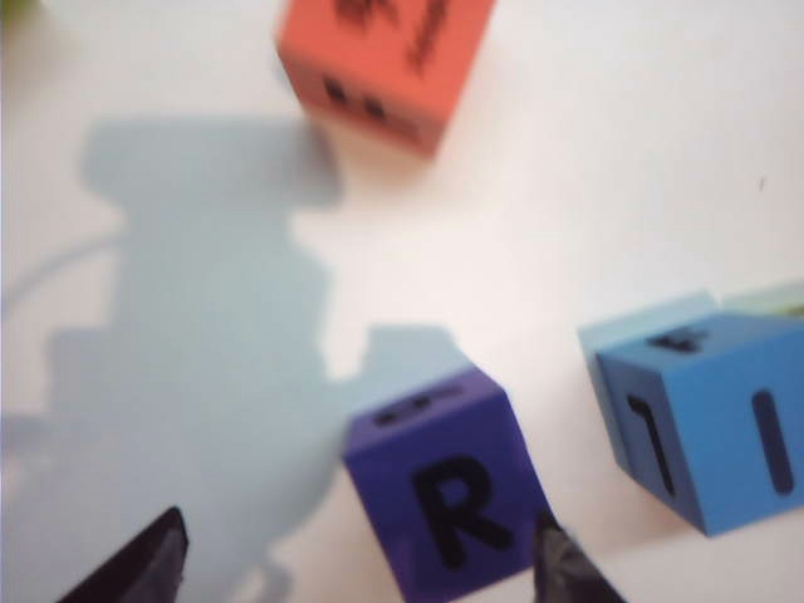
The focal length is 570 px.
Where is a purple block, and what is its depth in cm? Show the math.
Location: (445, 480)
Edges: (371, 522), (527, 455)
Apparent span = sqrt((527 - 371)^2 + (522 - 455)^2) = 170 px
Physical span: about 4.8 cm
Depth = focal length * physical span / apparent span = 570 * 4.8 / 170 = 16.1 cm
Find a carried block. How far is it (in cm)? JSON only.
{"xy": [707, 392], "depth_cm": 16.5}
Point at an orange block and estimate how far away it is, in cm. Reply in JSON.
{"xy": [383, 63], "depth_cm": 15.2}
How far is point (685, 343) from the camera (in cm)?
18.9
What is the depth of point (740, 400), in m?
0.17
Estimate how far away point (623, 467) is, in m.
0.22
